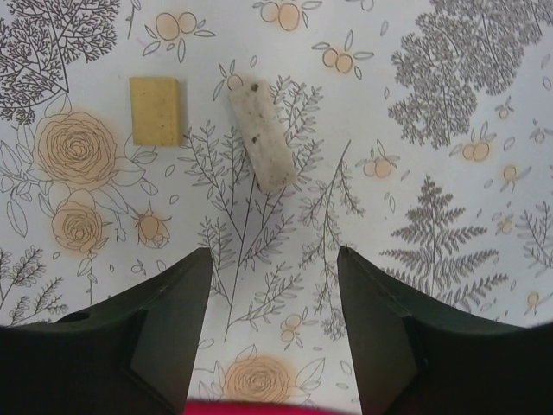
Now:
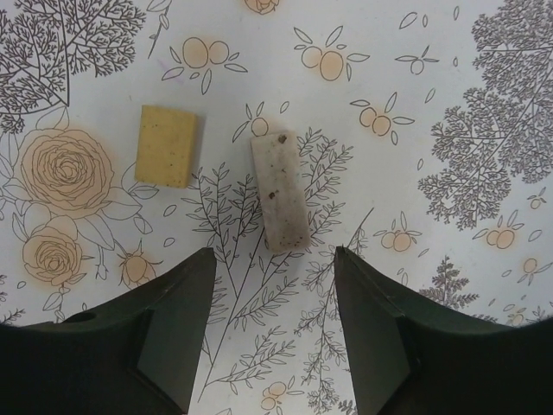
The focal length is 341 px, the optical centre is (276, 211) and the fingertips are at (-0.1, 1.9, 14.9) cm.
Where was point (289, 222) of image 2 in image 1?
[274, 161]
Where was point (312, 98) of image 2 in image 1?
[277, 49]
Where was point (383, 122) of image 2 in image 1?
[345, 60]
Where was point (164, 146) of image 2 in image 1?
[154, 111]
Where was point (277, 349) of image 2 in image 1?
[287, 284]
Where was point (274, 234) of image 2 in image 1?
[263, 175]
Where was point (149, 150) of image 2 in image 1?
[142, 117]
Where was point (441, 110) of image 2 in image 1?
[397, 39]
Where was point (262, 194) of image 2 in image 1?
[246, 140]
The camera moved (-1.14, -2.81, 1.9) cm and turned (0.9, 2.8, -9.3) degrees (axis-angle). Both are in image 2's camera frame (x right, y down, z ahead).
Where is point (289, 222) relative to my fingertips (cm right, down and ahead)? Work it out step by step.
In image 1: (274, 161)
Lens distortion: small
Corrected for the turn = (274, 161) rotated by (-0.9, -2.8, 9.3) degrees = (265, 165)
Disparity in y = 165 - 222 = -57 px
Pixels from centre = 165 - 211 = -46 px
Depth = (focal length · move down - pixels from centre · move ahead) / disparity = (341 · (-2.81) - (-46) · 1.9) / (-57) = (-958.21 - (-87.4)) / (-57) = -870.81 / (-57) = 15.3 cm
Right of the camera = (x - centre x) · depth / focal length = (289 - 276) · 15.3 / 341 = 0.6 cm
Down from the camera = (y - centre y) · depth / focal length = (222 - 211) · 15.3 / 341 = 0.5 cm
Offset = (right, down, depth) - fingertips = (0.6, 0.5, 15.3) - (-0.1, 1.9, 14.9) = (0.7, -1.4, 0.4) cm
Between the fingers? maybe
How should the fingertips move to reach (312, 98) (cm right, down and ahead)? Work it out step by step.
In image 1: (277, 49)
Lens distortion: small
Corrected for the turn = (277, 49) rotated by (-0.9, -2.8, 9.3) degrees = (286, 57)
Disparity in y = 57 - 98 = -41 px
Pixels from centre = 57 - 211 = -154 px
Depth = (focal length · move down - pixels from centre · move ahead) / disparity = (341 · (-2.81) - (-154) · 1.9) / (-41) = (-958.21 - (-292.6)) / (-41) = -665.61 / (-41) = 16.2 cm
Right of the camera = (x - centre x) · depth / focal length = (312 - 276) · 16.2 / 341 = 1.7 cm
Down from the camera = (y - centre y) · depth / focal length = (98 - 211) · 16.2 / 341 = -5.4 cm
Offset = (right, down, depth) - fingertips = (1.7, -5.4, 16.2) - (-0.1, 1.9, 14.9) = (1.8, -7.3, 1.3) cm
Between the fingers? no
